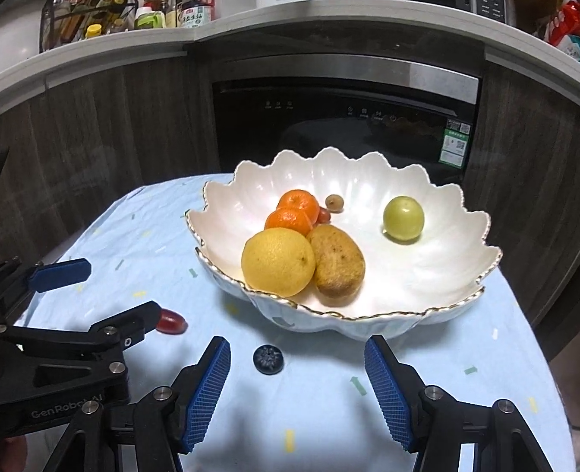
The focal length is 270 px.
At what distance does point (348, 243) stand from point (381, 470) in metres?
0.173

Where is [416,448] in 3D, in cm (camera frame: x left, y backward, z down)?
(-3.7, -5.2, 6.1)

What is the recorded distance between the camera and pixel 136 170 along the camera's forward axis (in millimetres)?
531

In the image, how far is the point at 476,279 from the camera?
0.512 feet

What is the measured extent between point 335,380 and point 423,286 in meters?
0.118

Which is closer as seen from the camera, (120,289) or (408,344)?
(408,344)

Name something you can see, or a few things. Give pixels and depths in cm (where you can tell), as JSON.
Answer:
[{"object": "rough brown potato", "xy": [335, 261], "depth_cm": 20.5}, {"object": "dimpled yellow citrus", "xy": [278, 261], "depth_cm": 18.3}, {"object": "smooth green fruit", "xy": [403, 218], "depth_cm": 26.0}, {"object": "curved pale counter", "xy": [250, 20]}, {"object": "glossy white bowl", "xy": [431, 284], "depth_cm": 21.4}, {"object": "black built-in appliance", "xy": [335, 119], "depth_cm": 48.8}]

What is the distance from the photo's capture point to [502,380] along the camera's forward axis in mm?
133

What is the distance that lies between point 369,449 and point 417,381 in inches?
3.42

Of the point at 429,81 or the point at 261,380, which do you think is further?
the point at 429,81

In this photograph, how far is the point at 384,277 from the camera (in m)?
0.235

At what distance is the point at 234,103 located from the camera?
0.585 metres

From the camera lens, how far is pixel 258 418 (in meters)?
0.138

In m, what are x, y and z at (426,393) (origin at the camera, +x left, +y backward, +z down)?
(-0.044, -0.066, 0.049)

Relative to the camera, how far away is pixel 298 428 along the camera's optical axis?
0.432ft

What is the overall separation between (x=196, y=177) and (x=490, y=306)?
1.563ft

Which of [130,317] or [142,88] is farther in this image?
[142,88]

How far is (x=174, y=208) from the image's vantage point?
365 millimetres
